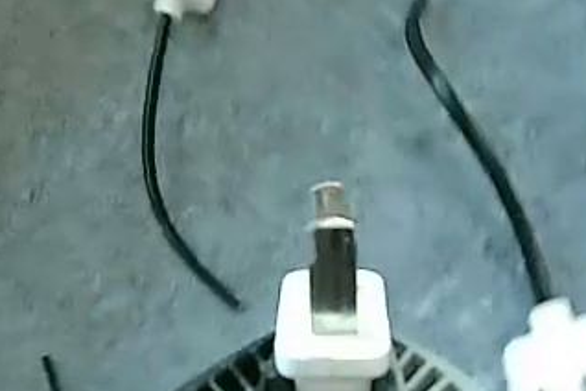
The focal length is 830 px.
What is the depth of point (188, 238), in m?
0.313
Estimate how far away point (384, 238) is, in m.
0.271
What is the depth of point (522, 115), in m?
0.256
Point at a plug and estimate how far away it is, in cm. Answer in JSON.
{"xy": [334, 343], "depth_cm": 11.9}
